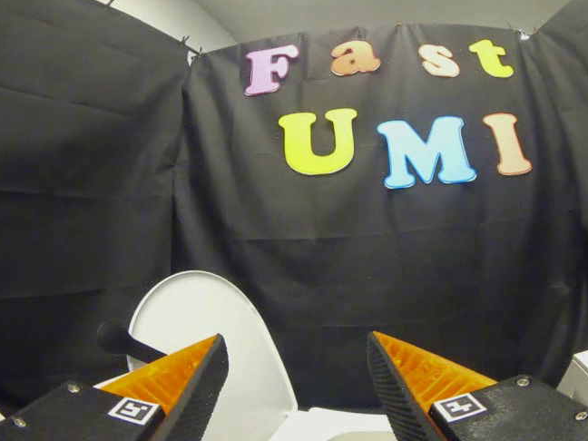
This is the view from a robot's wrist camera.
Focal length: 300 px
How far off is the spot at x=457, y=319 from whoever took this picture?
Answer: The camera is 37.6 in from the spot at x=457, y=319.
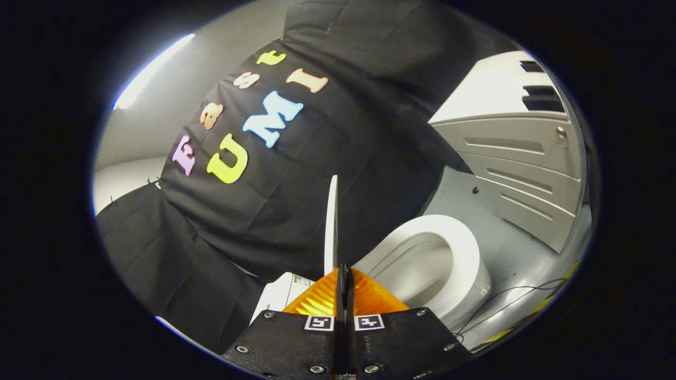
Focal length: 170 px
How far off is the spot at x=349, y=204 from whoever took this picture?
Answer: The camera is 41.9 in from the spot at x=349, y=204.
